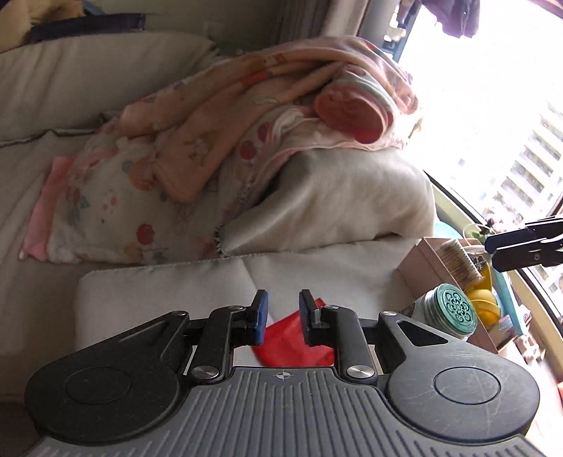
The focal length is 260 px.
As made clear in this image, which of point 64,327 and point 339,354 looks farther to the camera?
point 64,327

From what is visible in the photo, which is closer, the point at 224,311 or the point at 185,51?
the point at 224,311

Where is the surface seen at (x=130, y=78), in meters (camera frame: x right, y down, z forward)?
(-0.403, -0.408, 0.527)

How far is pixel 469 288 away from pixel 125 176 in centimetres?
49.0

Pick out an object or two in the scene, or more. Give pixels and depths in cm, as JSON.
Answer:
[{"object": "green-lidded jar", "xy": [454, 309], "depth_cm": 21.5}, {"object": "white folded cloth", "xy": [169, 292], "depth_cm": 23.3}, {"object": "flat red square", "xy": [292, 338], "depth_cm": 23.8}, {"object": "pale cushion", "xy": [352, 204], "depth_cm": 30.0}]

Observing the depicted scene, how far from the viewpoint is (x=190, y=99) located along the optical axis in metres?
0.339

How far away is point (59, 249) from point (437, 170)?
2.525m

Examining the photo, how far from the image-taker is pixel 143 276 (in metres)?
0.235

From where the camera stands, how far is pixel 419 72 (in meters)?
1.896

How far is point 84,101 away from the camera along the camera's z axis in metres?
0.485

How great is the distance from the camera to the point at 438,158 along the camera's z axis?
199.3 cm

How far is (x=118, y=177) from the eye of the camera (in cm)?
30.5

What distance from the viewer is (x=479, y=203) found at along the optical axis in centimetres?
174.3

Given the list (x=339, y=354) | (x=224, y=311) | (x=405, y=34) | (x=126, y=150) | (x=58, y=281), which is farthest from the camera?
(x=405, y=34)

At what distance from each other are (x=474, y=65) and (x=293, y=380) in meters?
2.564

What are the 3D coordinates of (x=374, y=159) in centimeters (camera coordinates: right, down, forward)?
(11.1, -8.8, 29.7)

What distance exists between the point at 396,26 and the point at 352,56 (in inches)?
100.54

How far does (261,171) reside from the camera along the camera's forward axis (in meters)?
0.262
